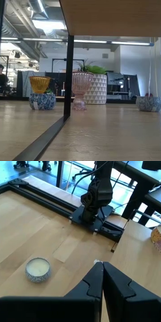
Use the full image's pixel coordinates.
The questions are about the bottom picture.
Question: Would the blue-patterned cup at (38, 268) go between two walls 3 centimeters apart?
Options: Yes | No
Answer: No

Question: Estimate how far from the lens the blue-patterned cup at (38, 268) is.
Options: 36.6 centimeters | 65.5 centimeters
Answer: 36.6 centimeters

